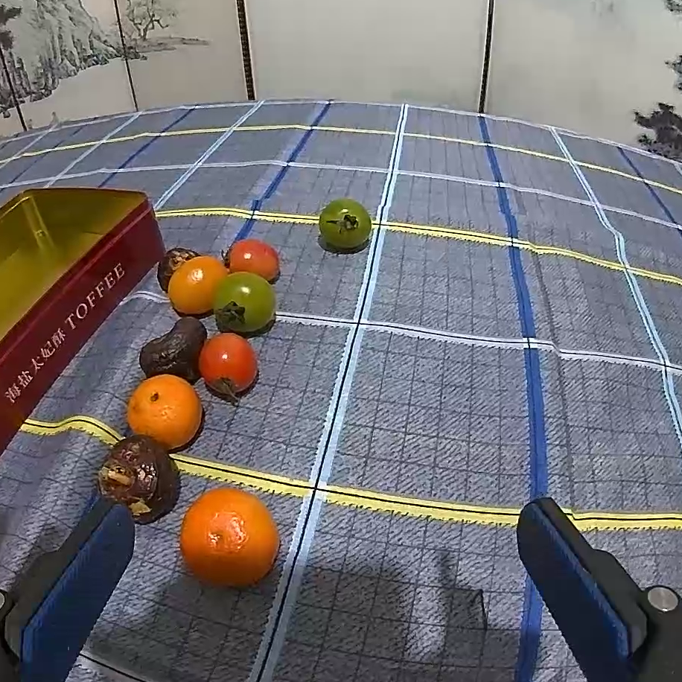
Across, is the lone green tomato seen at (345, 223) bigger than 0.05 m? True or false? false
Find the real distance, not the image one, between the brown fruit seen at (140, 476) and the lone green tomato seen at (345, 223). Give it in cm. 20.9
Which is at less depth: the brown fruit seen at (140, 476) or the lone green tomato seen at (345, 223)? brown fruit
